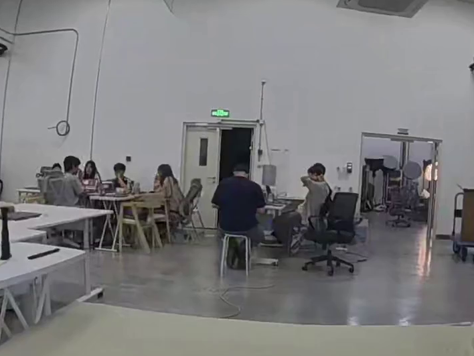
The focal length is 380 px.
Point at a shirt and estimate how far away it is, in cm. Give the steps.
Pixel: (237, 200)
Edge pixels: (238, 177), (238, 232)
Size in pixels = 232 - 177 = 55 px
Real size: about 59.0 cm
Depth = focal length * real size / size in pixels = 380 * 59.0 / 55 = 407.6 cm
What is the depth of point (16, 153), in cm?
708.5
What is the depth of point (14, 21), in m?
6.871
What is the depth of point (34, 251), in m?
1.413
